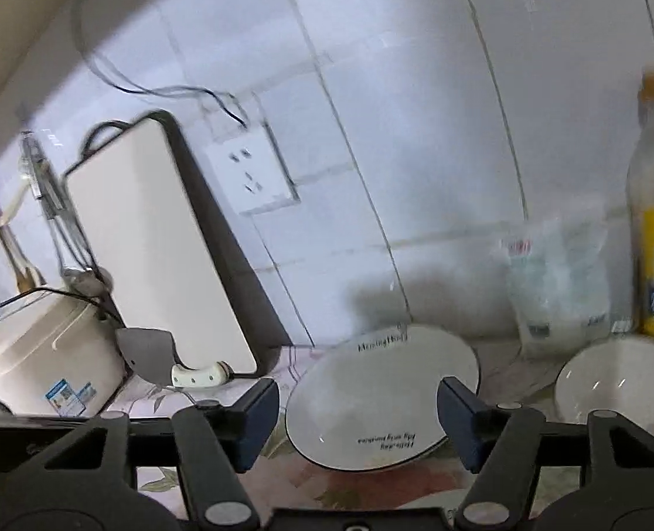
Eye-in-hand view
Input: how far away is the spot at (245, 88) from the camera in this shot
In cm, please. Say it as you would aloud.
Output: Forty-two centimetres
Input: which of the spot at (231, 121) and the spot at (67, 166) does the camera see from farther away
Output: The spot at (67, 166)
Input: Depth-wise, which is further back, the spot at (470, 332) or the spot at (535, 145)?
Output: The spot at (470, 332)
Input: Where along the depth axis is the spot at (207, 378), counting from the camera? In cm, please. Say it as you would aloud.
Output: Fifty-eight centimetres
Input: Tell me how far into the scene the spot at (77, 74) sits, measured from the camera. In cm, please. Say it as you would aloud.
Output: Forty-nine centimetres
